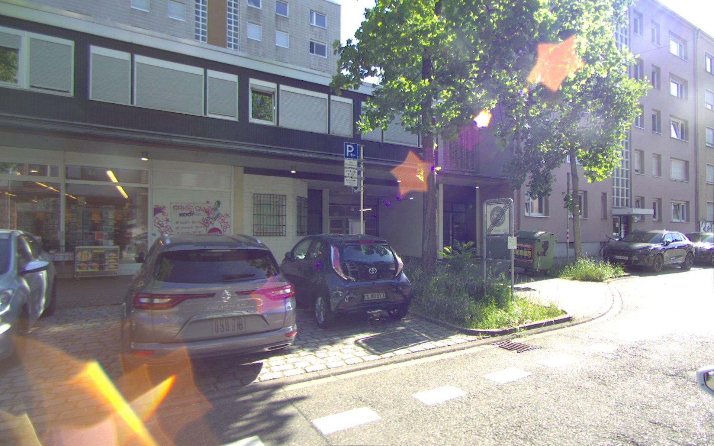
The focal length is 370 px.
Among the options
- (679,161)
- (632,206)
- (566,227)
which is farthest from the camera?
(679,161)

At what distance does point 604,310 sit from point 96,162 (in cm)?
1358

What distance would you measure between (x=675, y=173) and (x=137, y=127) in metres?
32.7

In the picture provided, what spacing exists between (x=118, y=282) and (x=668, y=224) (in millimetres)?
31248

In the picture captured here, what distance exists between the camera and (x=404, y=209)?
19.5m

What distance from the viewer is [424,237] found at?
348 inches

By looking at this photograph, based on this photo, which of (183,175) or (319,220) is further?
(319,220)

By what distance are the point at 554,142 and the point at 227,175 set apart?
37.2 feet

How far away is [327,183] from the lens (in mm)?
16053

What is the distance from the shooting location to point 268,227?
13.5m

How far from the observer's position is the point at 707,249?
56.7 ft

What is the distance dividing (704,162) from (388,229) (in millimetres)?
26384

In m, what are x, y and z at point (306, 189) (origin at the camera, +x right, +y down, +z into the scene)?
(-2.48, -1.63, 17.13)

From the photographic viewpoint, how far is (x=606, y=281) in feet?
37.9

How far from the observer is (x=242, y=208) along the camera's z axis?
12887mm

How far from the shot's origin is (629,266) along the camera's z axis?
50.8ft

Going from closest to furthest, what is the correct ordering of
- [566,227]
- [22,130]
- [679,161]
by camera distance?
1. [22,130]
2. [566,227]
3. [679,161]

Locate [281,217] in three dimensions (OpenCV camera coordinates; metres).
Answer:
(-2.92, -0.28, 13.62)

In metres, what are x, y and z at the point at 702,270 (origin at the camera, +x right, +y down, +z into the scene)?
(13.39, 1.69, 14.30)

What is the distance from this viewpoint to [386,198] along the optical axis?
823 inches

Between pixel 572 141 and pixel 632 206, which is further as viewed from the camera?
pixel 632 206

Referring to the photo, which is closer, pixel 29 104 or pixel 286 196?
pixel 29 104

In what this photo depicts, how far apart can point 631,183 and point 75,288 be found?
89.8ft
